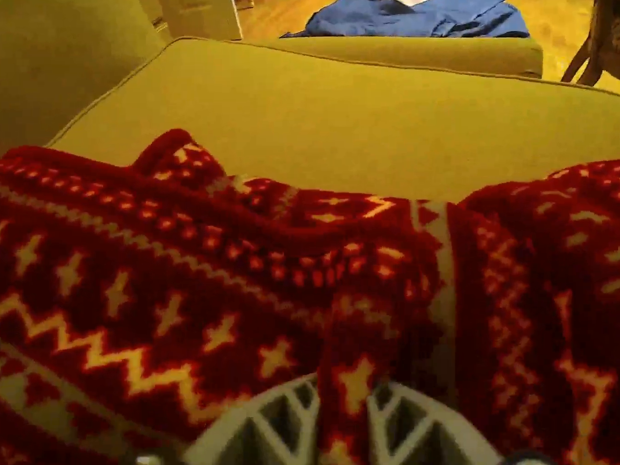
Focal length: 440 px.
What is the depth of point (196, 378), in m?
0.12
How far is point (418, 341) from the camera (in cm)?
13.1
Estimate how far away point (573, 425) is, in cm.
10.5
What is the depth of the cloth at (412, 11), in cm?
249.0
